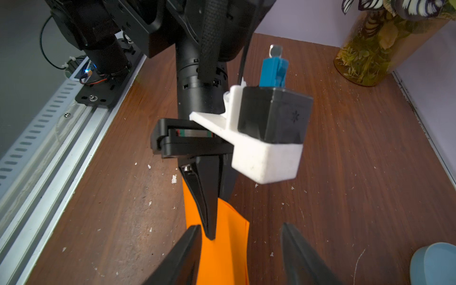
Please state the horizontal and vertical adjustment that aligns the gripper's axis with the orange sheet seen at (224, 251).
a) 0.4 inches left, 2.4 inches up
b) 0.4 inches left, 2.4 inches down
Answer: b) 0.4 inches left, 2.4 inches down
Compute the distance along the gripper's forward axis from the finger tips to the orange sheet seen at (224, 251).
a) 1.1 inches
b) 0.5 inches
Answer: a) 1.1 inches
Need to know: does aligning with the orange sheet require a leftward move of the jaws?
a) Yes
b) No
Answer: a) Yes
